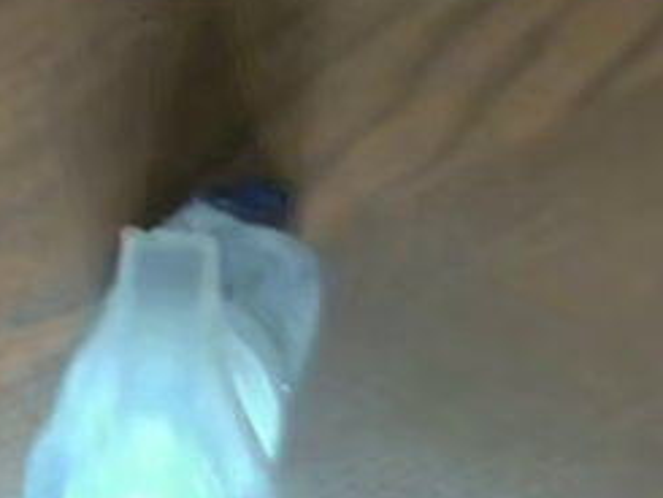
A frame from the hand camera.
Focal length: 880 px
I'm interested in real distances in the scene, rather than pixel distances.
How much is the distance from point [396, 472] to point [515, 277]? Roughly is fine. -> 7cm
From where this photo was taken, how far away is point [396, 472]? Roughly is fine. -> 30cm
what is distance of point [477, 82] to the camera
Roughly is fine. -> 28cm
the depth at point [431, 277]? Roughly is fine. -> 29cm
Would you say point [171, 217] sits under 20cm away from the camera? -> no
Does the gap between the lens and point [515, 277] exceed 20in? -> no
